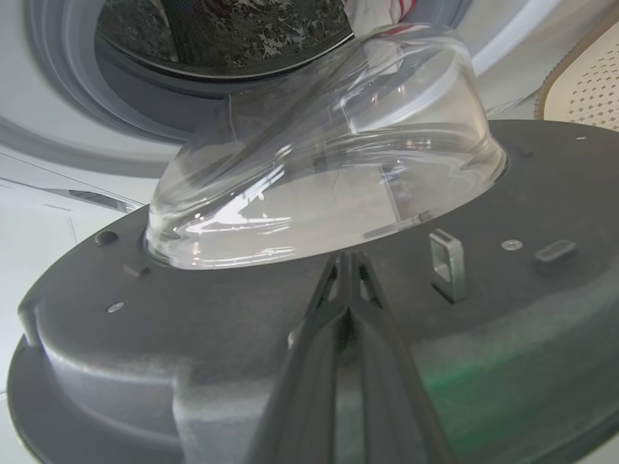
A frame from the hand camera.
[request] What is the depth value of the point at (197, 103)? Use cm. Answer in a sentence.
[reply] Along the camera's viewing axis, the point at (197, 103) is 30.7cm out.
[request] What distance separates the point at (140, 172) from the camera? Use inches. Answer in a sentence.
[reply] The point at (140, 172) is at a depth of 13.0in.
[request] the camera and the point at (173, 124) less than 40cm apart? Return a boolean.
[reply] True
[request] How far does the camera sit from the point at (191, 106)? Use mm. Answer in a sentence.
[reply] From the viewpoint of this photo, the point at (191, 106) is 299mm away.
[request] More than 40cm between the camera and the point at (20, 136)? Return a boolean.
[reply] False
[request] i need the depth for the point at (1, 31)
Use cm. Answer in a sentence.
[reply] The distance between the lens and the point at (1, 31) is 13.1cm.
